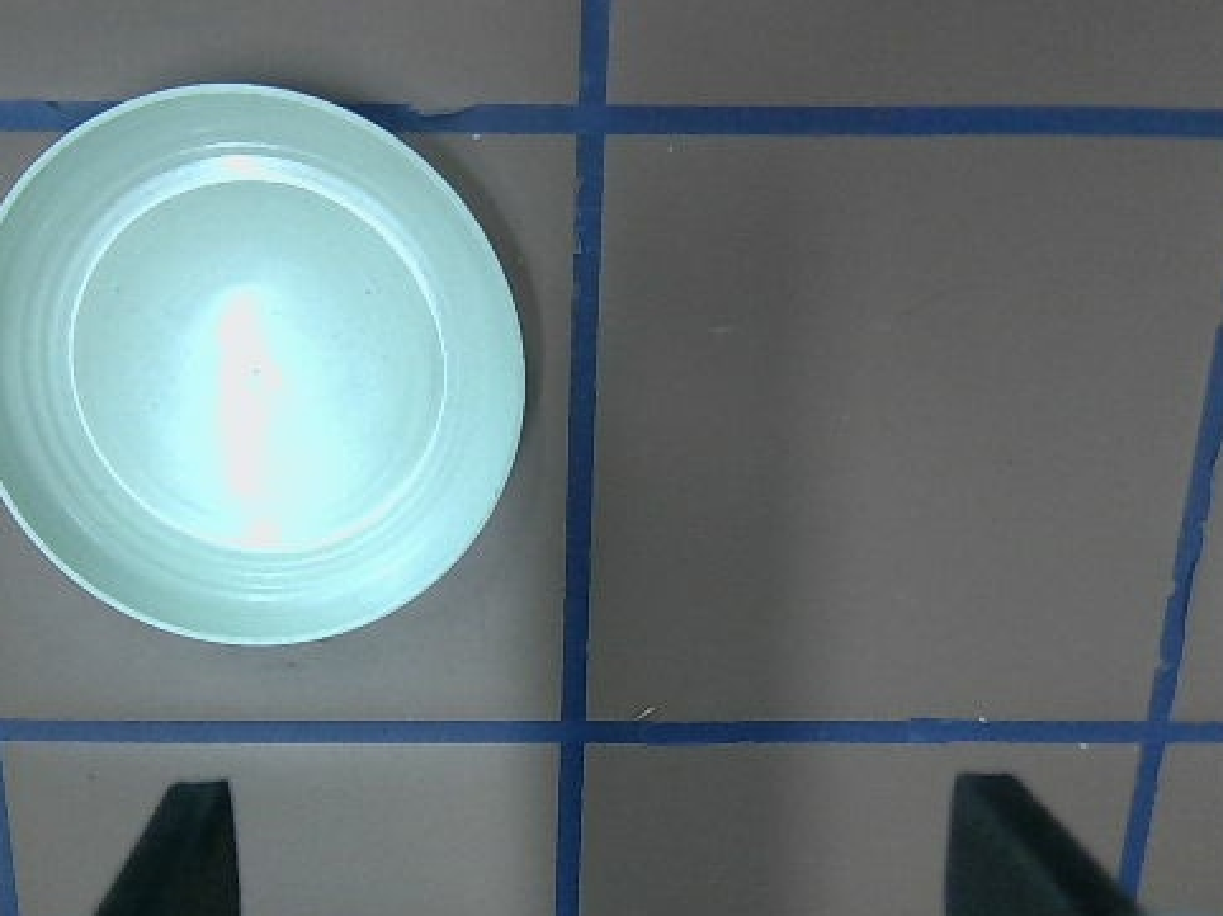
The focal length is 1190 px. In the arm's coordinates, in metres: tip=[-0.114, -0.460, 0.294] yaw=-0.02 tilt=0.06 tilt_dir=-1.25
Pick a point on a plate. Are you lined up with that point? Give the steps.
Plate: at (244, 351)
Going straight down, the gripper lands at: (536, 409)
Gap right in the picture ≈ -0.106 m
Gap up in the picture ≈ 0.025 m
Picture right, in the arm's axes = (cos(yaw), sin(yaw)) = (cos(-0.02), sin(-0.02)) = (1.000, -0.020)
Picture up, in the arm's axes = (-sin(yaw), cos(yaw)) = (0.020, 1.000)
Move = gap right · picture right + gap up · picture up = -0.106 · (1.000, -0.020) + 0.025 · (0.020, 1.000) = (-0.105, 0.027) m
Goal = tip + move = (-0.114, -0.460) + (-0.105, 0.027) = (-0.219, -0.433) m
Length of the move = √((-0.105)² + 0.027²) = 0.108 m
Lined up (within 0.02 m)? 0.108 ≥ 0.02, so no
